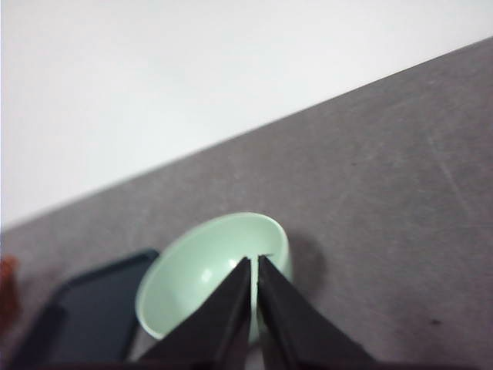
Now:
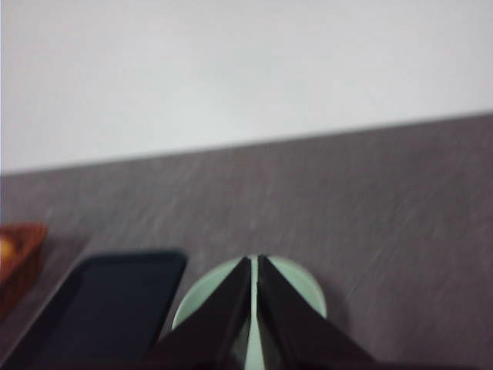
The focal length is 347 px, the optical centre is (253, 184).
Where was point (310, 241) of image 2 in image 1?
[278, 205]
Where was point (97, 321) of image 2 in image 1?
[76, 333]
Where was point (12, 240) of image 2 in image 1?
out of view
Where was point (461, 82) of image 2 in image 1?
[396, 33]
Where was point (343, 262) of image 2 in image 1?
[312, 213]
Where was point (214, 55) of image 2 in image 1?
[157, 66]
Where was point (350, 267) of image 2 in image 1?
[319, 214]
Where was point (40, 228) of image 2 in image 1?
[10, 261]
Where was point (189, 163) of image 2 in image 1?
[159, 177]
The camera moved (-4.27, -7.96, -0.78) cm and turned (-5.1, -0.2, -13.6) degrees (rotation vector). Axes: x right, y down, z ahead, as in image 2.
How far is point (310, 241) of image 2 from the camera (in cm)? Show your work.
Same point in image 1: (278, 205)
Lens distortion: small
Without the rotation = (278, 205) rotated by (5.1, 0.2, 13.6) degrees = (277, 180)
Parallax in y = 180 − 241 = -61 px
Pixels from centre = 180 − 184 = -4 px
Depth = (focal length × move down − pixels from centre × move ahead) / parallax = (347 × (-7.96) − (-4) × (-0.78)) / (-61) = (-2762.12 − 3.12) / (-61) = -2765.24 / (-61) = 45.3 cm
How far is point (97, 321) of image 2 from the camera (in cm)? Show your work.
Same point in image 1: (76, 333)
Lens distortion: small
Without the rotation = (76, 333) rotated by (5.1, 0.2, 13.6) degrees = (57, 254)
Parallax in y = 254 − 321 = -67 px
Pixels from centre = 254 − 184 = 70 px
Depth = (focal length × move down − pixels from centre × move ahead) / parallax = (347 × (-7.96) − 70 × (-0.78)) / (-67) = (-2762.12 − (-54.6)) / (-67) = -2707.52 / (-67) = 40.4 cm
